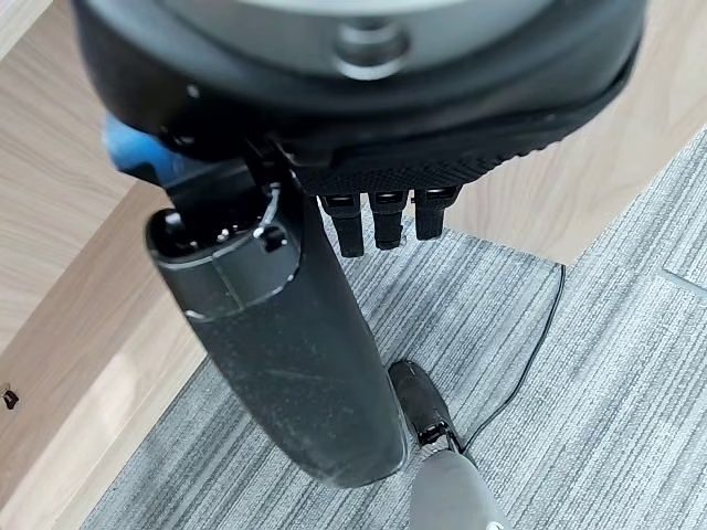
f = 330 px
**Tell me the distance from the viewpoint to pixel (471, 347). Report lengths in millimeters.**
~548 millimeters

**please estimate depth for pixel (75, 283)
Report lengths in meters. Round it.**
~0.66 meters

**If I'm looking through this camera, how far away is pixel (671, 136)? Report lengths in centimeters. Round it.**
~22 centimeters

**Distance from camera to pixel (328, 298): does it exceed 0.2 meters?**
No

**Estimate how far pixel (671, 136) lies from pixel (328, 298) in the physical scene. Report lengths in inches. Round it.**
~11 inches

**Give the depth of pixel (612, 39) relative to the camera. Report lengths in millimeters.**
~45 millimeters

